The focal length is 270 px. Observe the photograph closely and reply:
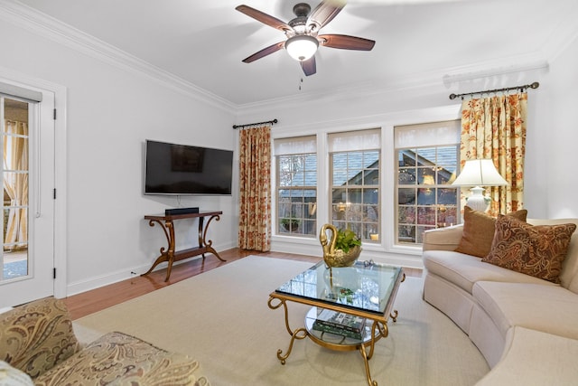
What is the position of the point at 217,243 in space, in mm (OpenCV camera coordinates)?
(-1269, 894, 4855)

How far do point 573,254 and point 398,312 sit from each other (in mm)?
1325

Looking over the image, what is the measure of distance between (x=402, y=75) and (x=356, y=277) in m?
3.07

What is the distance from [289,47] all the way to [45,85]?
2409 mm

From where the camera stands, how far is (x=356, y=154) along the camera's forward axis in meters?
4.47

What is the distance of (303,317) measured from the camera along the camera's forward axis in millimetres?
2311

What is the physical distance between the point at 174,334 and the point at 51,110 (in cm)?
249

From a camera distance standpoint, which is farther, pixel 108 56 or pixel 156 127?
pixel 156 127

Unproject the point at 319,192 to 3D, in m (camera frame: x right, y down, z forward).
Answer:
(0.51, -0.02, 4.61)

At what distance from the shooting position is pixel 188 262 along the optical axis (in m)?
4.14

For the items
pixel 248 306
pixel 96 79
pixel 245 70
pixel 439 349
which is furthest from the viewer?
pixel 245 70

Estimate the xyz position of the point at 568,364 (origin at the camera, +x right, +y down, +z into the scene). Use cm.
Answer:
(107, 66, 106)

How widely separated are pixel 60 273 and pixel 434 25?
4486 millimetres

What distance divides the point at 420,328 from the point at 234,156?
4106 mm

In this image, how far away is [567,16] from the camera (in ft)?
8.39

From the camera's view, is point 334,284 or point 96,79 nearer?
point 334,284

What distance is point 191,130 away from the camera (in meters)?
4.34

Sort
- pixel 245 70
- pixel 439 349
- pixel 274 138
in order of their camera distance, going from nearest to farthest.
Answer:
pixel 439 349 → pixel 245 70 → pixel 274 138

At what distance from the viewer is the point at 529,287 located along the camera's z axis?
1.80 m

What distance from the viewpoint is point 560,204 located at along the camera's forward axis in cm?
293

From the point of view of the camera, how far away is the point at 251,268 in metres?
3.84

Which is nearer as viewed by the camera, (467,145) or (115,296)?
(115,296)

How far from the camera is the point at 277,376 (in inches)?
63.6
